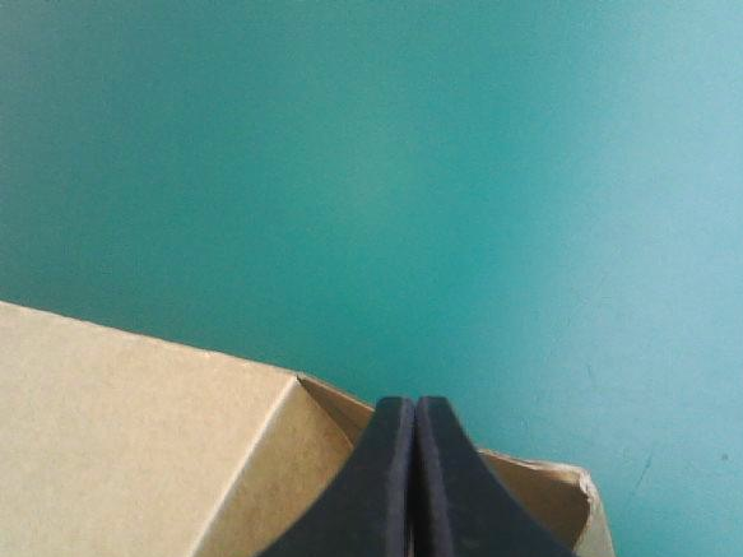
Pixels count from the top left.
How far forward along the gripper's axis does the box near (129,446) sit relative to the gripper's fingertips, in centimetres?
7.8 centimetres
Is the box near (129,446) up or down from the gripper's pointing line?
down
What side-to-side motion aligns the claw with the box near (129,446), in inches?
3.8 inches left
